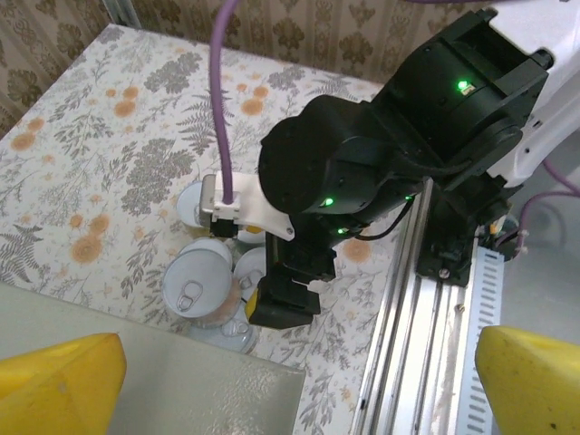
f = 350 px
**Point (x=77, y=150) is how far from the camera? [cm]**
61.0 cm.

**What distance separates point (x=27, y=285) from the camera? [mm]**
497 mm.

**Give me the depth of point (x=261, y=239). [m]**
0.468 m.

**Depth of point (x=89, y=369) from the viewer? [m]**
0.080 m.

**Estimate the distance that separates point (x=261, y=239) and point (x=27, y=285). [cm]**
34.4 cm.

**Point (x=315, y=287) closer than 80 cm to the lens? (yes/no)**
Yes.

